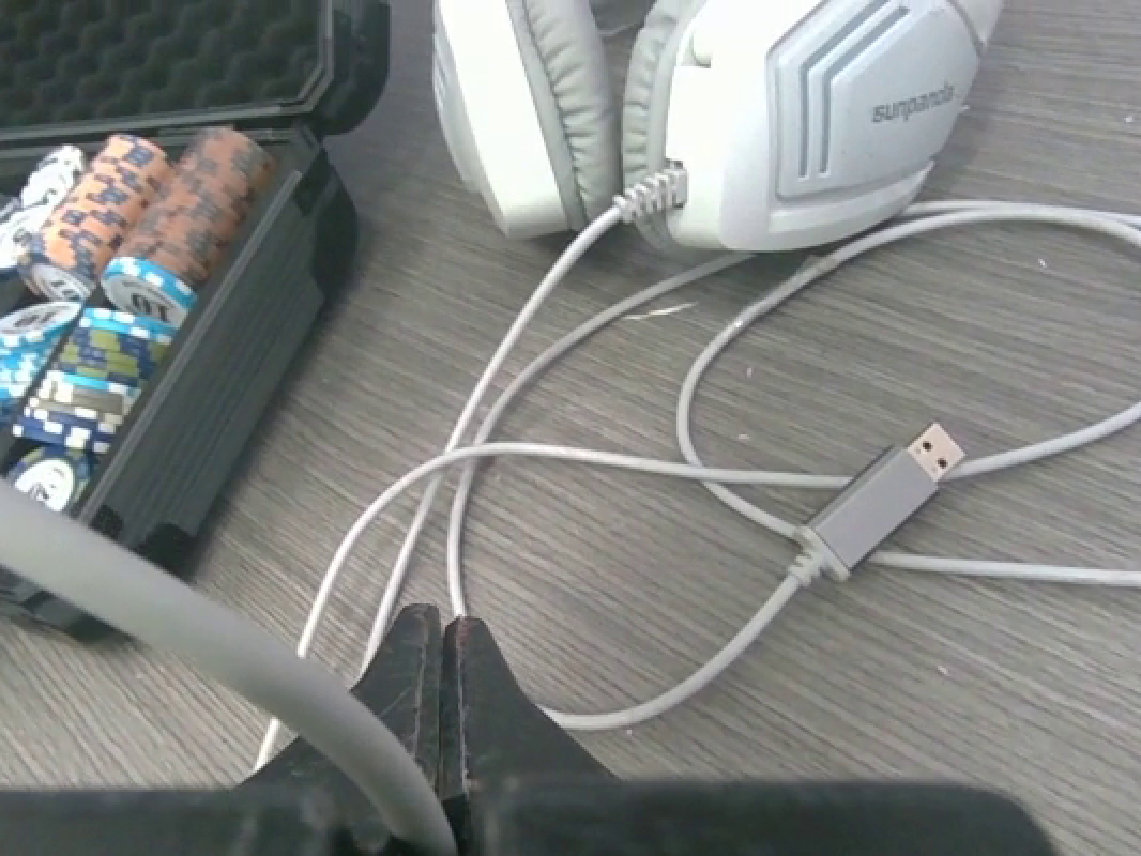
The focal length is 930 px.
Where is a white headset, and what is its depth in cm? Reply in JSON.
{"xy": [788, 95], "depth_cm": 23.8}
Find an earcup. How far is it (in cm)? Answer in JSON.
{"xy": [587, 182], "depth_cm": 27.1}
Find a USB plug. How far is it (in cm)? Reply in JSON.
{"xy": [889, 491], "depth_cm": 23.7}
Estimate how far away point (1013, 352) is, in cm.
26.0
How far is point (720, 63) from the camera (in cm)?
23.5
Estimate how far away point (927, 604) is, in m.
0.233
